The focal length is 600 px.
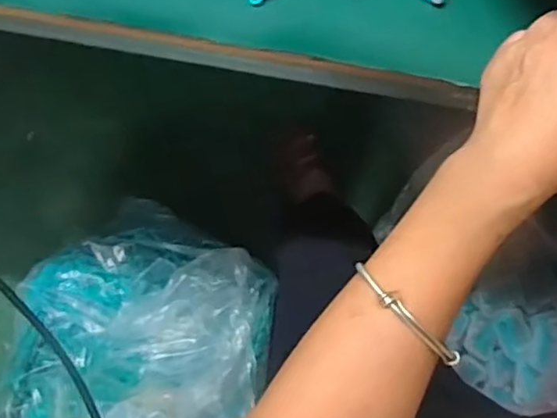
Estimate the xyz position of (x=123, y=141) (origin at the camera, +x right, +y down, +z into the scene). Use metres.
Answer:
(-0.275, -0.126, 1.141)

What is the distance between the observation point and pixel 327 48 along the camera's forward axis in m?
0.38

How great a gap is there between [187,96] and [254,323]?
1.553ft

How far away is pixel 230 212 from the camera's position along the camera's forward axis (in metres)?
1.12

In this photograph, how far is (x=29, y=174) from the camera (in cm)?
116.2

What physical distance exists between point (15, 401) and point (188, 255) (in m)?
0.29

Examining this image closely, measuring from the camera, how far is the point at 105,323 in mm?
924

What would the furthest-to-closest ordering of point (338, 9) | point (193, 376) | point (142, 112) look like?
point (142, 112) → point (193, 376) → point (338, 9)

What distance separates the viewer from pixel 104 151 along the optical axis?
45.26 inches

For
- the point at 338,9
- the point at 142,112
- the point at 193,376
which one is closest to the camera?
the point at 338,9

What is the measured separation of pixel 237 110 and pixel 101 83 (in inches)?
10.07

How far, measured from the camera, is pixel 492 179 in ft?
0.94

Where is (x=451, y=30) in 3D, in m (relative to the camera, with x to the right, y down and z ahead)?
(0.111, -0.115, 0.370)

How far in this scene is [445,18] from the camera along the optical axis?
1.210ft

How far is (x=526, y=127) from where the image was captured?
0.944 ft

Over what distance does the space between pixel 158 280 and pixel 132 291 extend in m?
0.04

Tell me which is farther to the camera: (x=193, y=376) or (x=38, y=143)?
(x=38, y=143)

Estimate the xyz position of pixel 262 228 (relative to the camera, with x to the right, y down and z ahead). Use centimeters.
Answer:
(-2.2, 3.4, 110.4)

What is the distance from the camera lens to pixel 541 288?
0.69m

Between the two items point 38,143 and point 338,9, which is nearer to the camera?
point 338,9

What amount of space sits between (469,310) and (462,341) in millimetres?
39

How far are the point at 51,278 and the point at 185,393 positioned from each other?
267 mm
